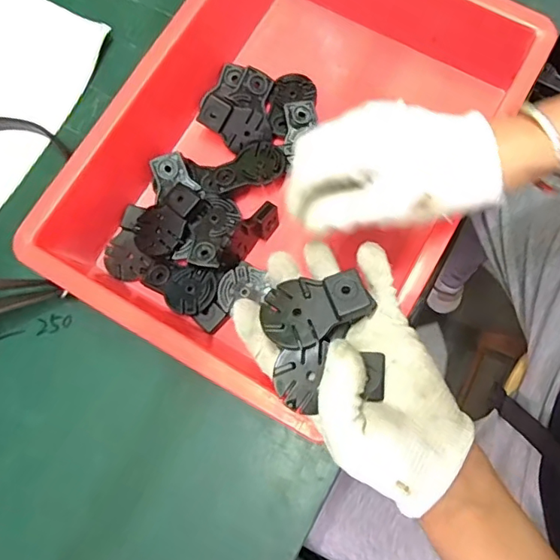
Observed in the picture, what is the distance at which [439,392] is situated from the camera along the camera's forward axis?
0.302 metres

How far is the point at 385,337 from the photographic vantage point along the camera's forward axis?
0.318 m

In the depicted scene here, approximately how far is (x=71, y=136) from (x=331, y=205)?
0.306 m

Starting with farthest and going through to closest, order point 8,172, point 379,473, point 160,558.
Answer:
point 8,172 → point 160,558 → point 379,473

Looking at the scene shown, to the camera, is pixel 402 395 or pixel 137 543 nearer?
pixel 402 395

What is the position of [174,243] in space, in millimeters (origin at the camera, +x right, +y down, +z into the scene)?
(-81, -31, 436)

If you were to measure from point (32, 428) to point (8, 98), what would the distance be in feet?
0.975

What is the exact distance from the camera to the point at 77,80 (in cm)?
50.8

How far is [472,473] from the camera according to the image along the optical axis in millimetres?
297

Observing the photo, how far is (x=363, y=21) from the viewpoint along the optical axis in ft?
1.498

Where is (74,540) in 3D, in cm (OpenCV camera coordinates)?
(-15.2, 19.7, 43.8)

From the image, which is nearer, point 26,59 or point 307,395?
point 307,395

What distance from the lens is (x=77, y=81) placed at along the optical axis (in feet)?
1.664

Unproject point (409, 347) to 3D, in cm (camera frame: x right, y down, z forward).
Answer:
(8.0, 4.0, 31.2)

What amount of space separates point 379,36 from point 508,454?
1.418ft

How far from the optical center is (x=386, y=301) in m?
0.326

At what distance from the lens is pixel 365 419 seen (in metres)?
0.286

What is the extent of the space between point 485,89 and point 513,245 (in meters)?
0.239

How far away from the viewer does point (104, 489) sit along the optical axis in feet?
1.461

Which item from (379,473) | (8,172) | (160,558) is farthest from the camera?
(8,172)

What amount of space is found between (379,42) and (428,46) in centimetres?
4.8

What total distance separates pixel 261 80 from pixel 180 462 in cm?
33.1
